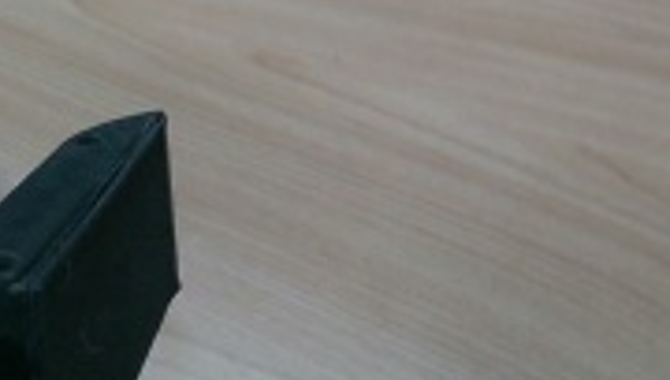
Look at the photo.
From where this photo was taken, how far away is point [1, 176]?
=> 26.0 cm
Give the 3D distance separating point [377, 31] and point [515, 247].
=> 10.1 cm
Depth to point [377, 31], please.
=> 27.9 cm
